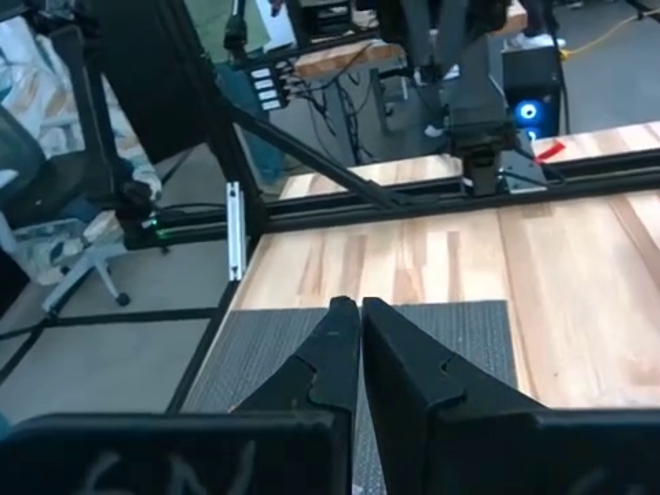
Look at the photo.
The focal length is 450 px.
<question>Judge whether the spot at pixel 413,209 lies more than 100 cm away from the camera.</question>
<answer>no</answer>
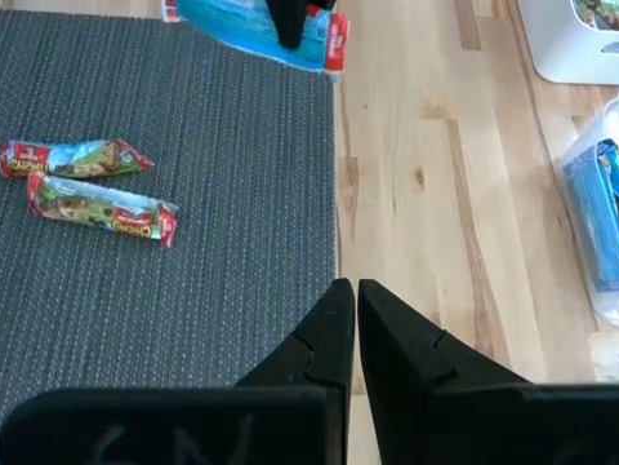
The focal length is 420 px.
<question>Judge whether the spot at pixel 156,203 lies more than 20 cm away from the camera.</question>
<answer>yes</answer>
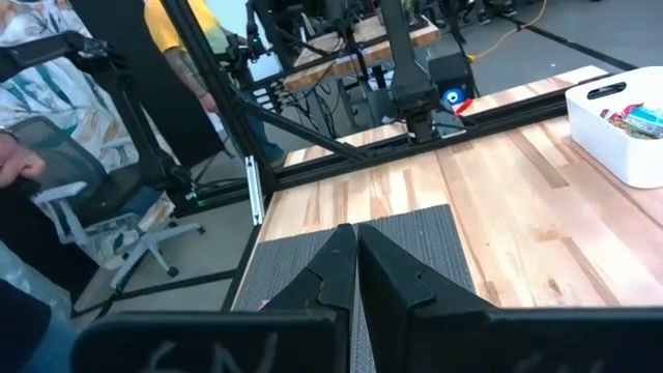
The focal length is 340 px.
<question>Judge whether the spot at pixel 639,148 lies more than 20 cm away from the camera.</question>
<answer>yes</answer>
